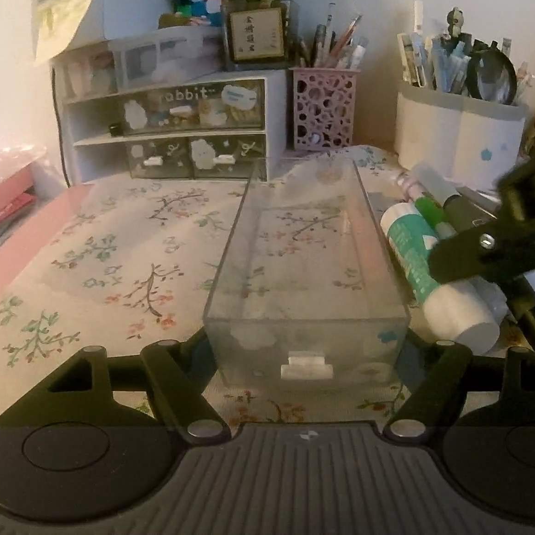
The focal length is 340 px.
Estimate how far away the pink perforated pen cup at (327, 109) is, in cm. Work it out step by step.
Actual span ~ 6.6 cm
Edge pixels: (293, 109), (354, 109)
Apparent span = 354 - 293 = 61 px
Depth = focal length * actual span / apparent span = 340 * 6.6 / 61 = 36.8 cm
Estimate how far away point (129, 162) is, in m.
0.30
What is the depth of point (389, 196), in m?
0.29
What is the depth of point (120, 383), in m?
0.08
